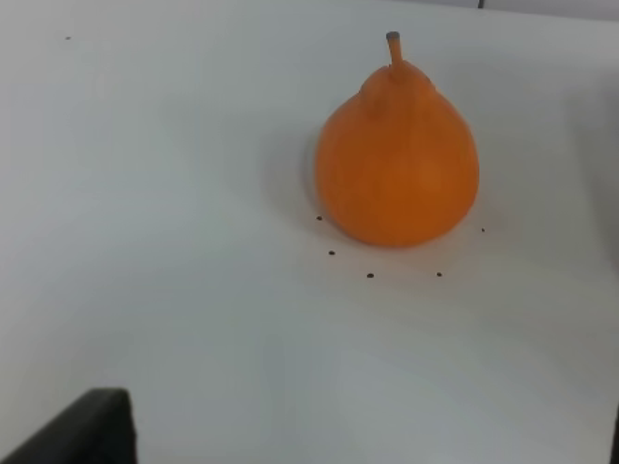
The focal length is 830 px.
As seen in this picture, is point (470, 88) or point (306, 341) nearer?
point (306, 341)

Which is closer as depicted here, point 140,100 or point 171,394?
point 171,394

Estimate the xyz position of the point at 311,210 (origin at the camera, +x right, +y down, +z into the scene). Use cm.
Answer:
(0.1, -1.1, 43.0)

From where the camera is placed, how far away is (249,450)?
0.321m

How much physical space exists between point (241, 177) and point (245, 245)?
0.054 metres

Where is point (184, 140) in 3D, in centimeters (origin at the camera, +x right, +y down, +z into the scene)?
(-6.9, -5.1, 46.7)

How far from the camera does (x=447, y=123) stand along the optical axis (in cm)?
38.4

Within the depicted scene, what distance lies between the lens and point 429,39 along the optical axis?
57.4 cm

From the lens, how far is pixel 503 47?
0.571 m

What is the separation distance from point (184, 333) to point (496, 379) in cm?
13.6

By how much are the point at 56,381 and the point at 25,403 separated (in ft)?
0.048

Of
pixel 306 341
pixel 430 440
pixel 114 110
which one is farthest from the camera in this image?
pixel 114 110

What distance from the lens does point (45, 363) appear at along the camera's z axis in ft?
1.139

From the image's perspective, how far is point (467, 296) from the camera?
1.280 ft

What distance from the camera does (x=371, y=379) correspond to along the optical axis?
1.148ft

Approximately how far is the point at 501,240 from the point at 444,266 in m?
0.039

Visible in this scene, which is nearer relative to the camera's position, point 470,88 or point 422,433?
point 422,433

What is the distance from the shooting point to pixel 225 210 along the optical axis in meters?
0.425

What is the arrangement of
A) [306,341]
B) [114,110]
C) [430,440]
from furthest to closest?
[114,110] > [306,341] > [430,440]

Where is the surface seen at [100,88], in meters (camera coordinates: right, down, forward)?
(-0.122, -0.084, 0.499)

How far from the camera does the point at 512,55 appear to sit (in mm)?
564

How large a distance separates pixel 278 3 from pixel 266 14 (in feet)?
0.062

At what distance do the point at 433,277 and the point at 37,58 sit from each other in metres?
0.284
